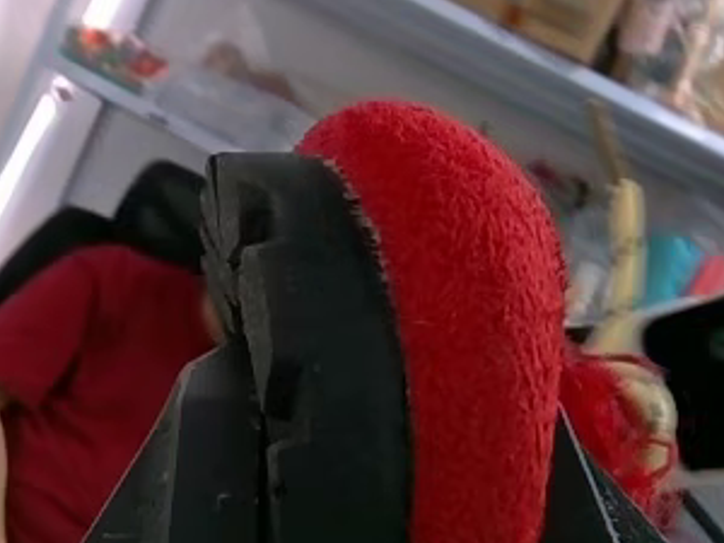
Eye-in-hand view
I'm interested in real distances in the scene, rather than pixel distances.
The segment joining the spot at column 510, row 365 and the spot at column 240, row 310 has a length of 0.025 meters.
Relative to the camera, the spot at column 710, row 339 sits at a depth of 0.243 meters.
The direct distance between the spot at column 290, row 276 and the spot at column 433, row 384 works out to 0.014 meters.
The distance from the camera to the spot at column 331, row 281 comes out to 0.070 meters.
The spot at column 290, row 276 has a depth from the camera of 0.071 meters.
